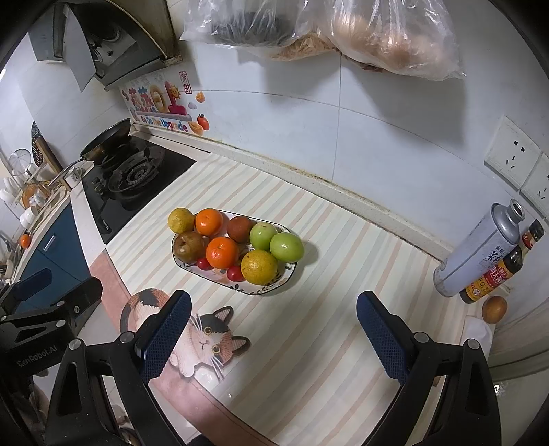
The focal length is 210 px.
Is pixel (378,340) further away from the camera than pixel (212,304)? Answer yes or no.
no
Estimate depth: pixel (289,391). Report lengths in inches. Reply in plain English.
I'd say 10.7 inches.
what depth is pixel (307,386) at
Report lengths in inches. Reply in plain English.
10.8 inches from the camera.
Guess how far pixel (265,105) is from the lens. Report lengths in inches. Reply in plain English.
Estimated at 15.8 inches.
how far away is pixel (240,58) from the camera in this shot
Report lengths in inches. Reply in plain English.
12.9 inches.
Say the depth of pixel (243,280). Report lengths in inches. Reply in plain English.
15.2 inches from the camera.
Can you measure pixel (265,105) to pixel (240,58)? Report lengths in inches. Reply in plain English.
Somewhere around 4.9 inches.
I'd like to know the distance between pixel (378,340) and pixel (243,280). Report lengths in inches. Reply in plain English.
Close to 12.6 inches.
